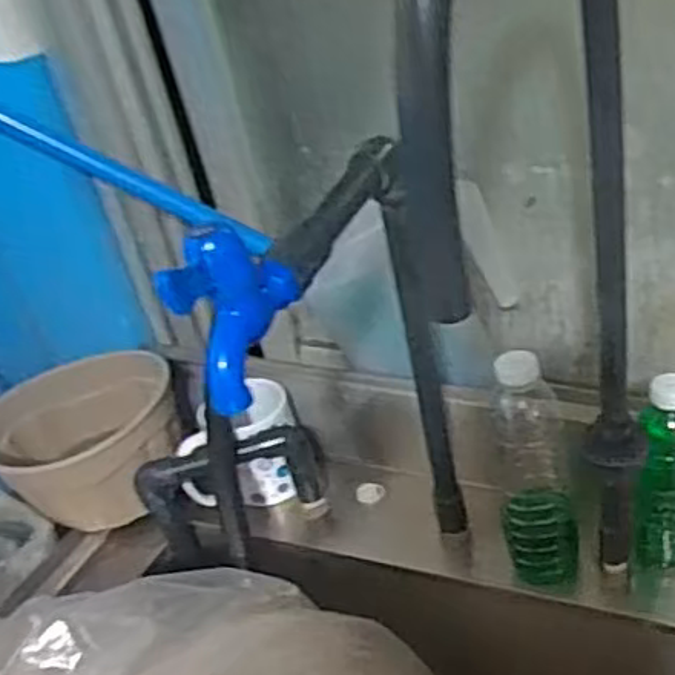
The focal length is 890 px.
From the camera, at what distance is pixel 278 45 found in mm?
875

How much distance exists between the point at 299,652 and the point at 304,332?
53.3cm

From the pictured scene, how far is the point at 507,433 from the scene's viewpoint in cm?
67.7

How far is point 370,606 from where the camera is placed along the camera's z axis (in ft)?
2.999

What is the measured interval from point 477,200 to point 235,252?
41.1 cm

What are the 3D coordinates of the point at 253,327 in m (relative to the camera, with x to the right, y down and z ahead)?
(-0.039, -0.003, 0.467)

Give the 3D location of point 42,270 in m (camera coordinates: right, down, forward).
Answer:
(-0.312, -0.063, 1.093)

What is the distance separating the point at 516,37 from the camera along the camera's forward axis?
763mm

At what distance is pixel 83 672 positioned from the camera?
592mm

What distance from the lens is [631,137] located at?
0.746 m

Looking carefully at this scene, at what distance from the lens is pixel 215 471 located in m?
0.807

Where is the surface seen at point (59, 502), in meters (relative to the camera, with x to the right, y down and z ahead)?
(-0.251, 0.157, 0.879)

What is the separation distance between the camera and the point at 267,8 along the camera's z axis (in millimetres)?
859

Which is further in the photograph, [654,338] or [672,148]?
[654,338]

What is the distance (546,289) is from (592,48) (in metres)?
0.393

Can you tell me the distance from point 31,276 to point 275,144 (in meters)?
0.333

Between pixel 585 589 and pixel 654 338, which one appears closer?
pixel 585 589

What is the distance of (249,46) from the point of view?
2.919 feet

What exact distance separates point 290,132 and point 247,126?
0.147 feet

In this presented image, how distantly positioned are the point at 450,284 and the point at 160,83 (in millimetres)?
676

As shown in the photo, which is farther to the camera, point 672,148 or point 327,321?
point 327,321
